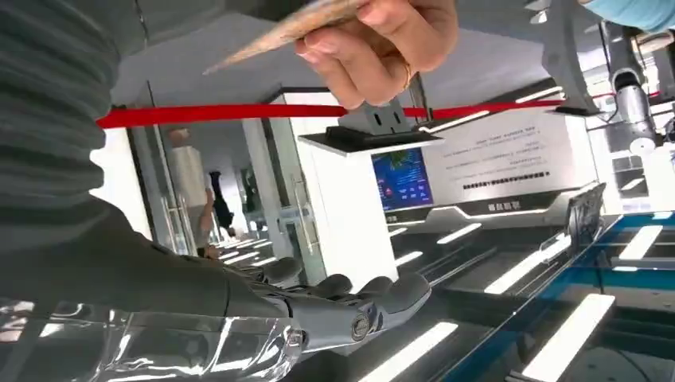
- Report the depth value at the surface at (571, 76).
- Estimated at 2.67 m.
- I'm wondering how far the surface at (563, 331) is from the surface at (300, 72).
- Around 2.96 m, point to point.
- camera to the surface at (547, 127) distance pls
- Approximately 5.77 m.
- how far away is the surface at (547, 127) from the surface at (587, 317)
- That's roughly 4.06 m.
